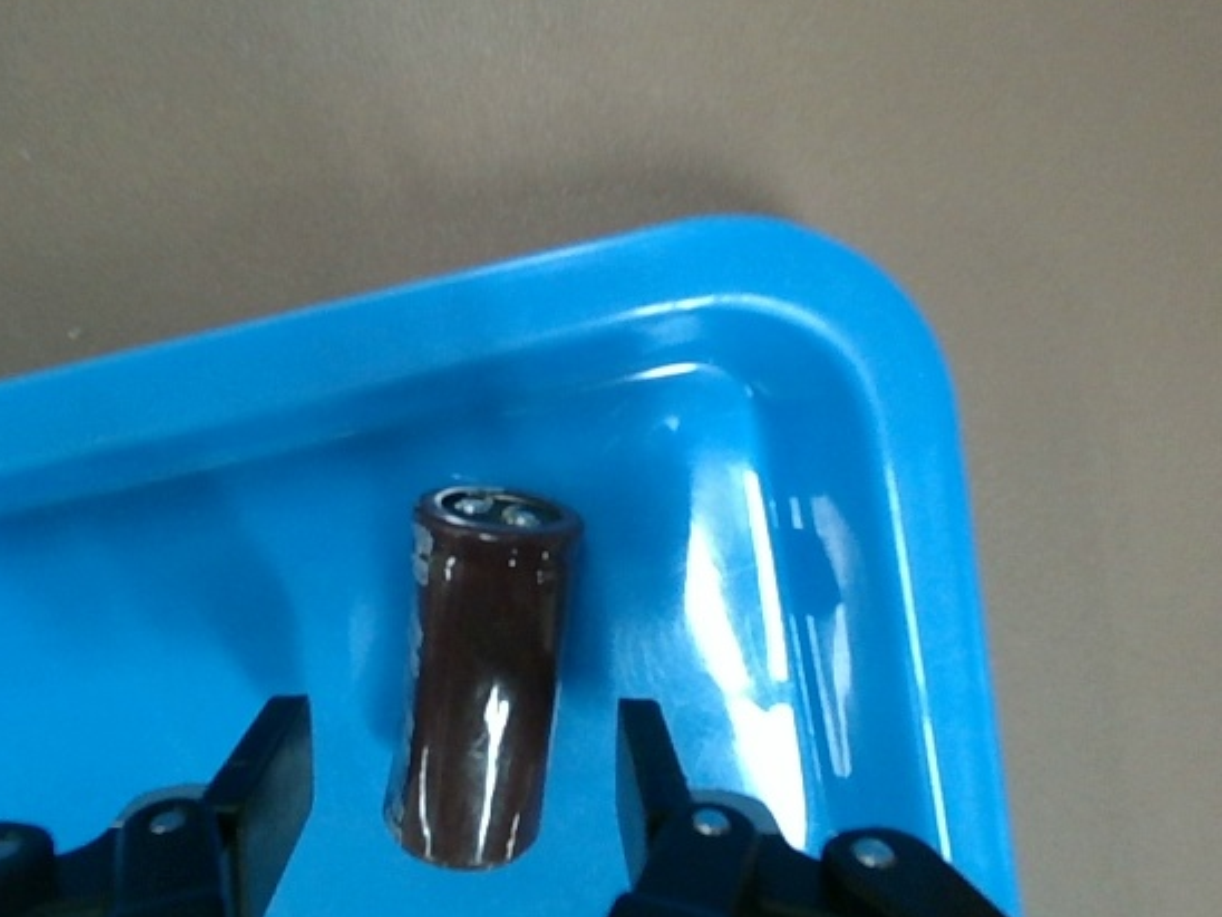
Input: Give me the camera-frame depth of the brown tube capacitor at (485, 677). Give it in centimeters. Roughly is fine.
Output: Approx. 14cm
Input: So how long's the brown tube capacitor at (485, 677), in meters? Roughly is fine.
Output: Approx. 0.06m
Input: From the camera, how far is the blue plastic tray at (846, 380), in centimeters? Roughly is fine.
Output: Approx. 13cm
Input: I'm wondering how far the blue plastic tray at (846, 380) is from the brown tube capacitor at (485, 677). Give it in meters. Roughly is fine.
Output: Approx. 0.07m
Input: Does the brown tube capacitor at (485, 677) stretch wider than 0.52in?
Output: Yep
